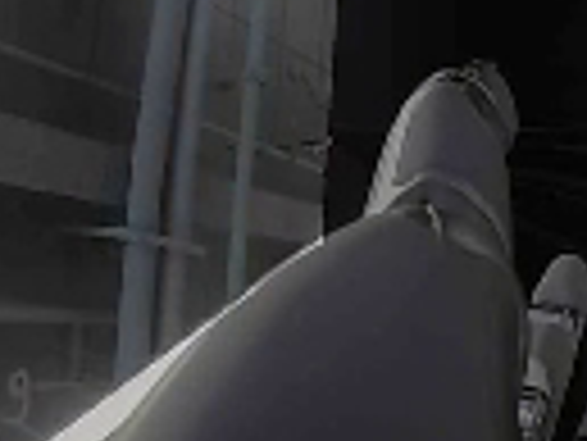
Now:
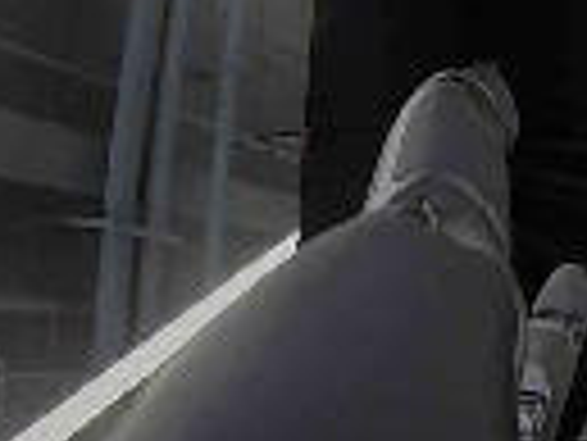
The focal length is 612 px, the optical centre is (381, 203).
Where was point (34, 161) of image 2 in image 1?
[56, 172]
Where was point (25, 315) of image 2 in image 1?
[48, 326]
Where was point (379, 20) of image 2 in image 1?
[403, 26]
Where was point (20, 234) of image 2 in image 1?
[43, 244]
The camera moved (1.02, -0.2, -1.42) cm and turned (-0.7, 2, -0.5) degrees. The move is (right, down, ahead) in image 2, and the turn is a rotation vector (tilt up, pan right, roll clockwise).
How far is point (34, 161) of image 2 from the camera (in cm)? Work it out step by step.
In image 1: (56, 172)
Lens distortion: too large to triangulate
Depth by eye ≈ 209.8 cm
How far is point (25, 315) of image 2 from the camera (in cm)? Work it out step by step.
In image 1: (48, 326)
Lens distortion: too large to triangulate
Depth by eye ≈ 210.0 cm
